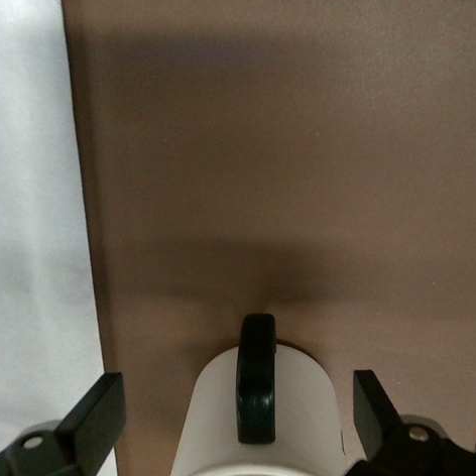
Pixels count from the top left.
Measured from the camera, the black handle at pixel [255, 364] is 17 cm away.
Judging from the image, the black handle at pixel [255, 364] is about 6 cm long.
